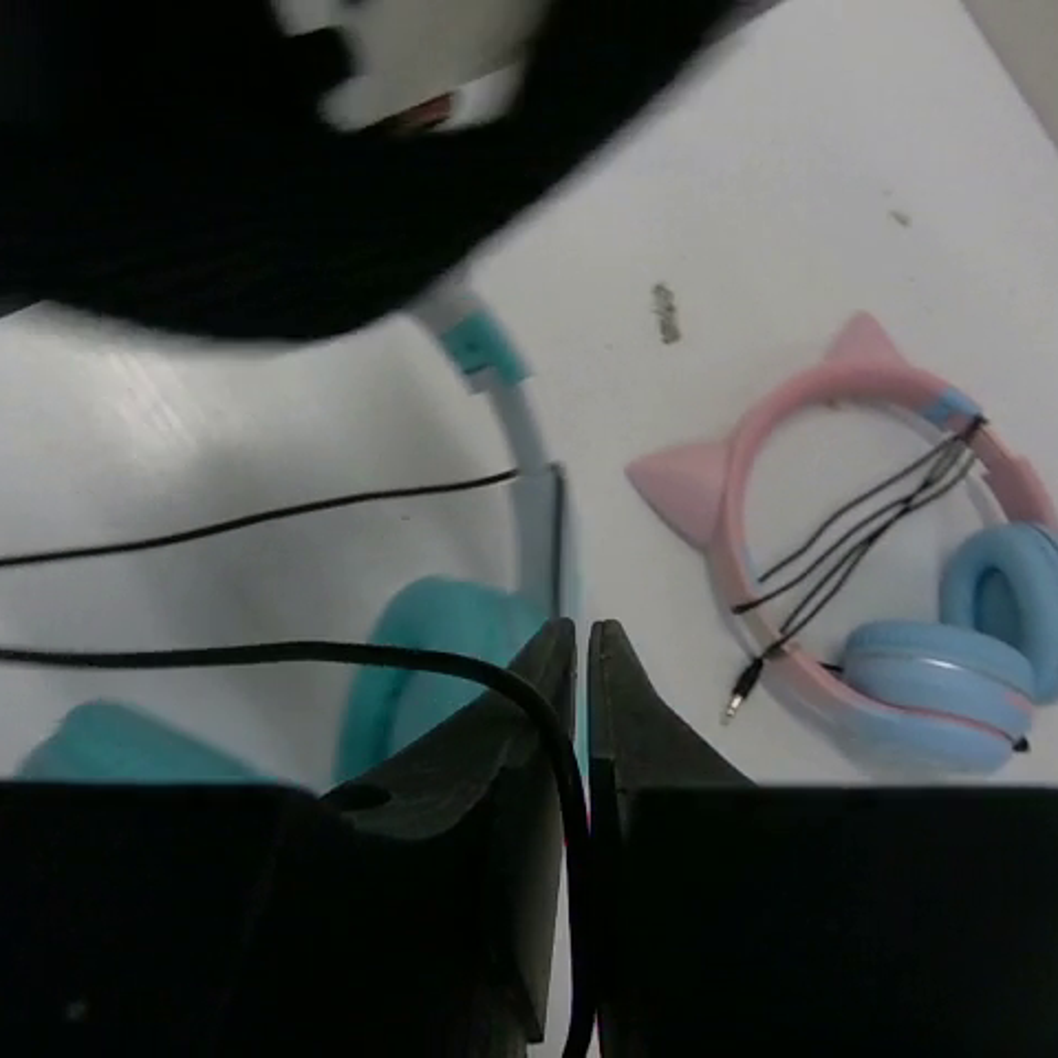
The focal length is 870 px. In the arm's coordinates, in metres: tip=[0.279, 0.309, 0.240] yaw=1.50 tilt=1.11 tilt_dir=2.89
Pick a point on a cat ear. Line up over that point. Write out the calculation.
Cat ear: at (679, 483)
Where the gripper would land: (416, 671)
Gap right in the picture: about 0.113 m
Gap up in the picture: about 0.087 m
Picture right, in the arm's axes = (cos(yaw), sin(yaw)) = (cos(1.50), sin(1.50)) = (0.071, 0.997)
Picture up, in the arm's axes = (-sin(yaw), cos(yaw)) = (-0.997, 0.071)
Move = gap right * picture right + gap up * picture up = 0.113 * (0.071, 0.997) + 0.087 * (-0.997, 0.071) = (-0.079, 0.119) m
New position = tip + move = (0.279, 0.309) + (-0.079, 0.119) = (0.200, 0.428) m
Length of the move = sqrt((-0.079)^2 + 0.119^2) = 0.143 m
Lined up to begin with (within 0.02 m)? 0.143 >= 0.02, so no
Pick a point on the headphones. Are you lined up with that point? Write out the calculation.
Headphones: at (940, 695)
Where the gripper would land: (416, 671)
Gap right in the picture: about 0.210 m
Gap up in the picture: about -0.008 m
Picture right, in the arm's axes = (cos(yaw), sin(yaw)) = (cos(1.50), sin(1.50)) = (0.071, 0.997)
Picture up, in the arm's axes = (-sin(yaw), cos(yaw)) = (-0.997, 0.071)
Move = gap right * picture right + gap up * picture up = 0.210 * (0.071, 0.997) + (-0.008) * (-0.997, 0.071) = (0.023, 0.209) m
New position = tip + move = (0.279, 0.309) + (0.023, 0.209) = (0.302, 0.518) m
Length of the move = sqrt(0.023^2 + 0.209^2) = 0.210 m
Lined up (within 0.02 m)? 0.210 >= 0.02, so no
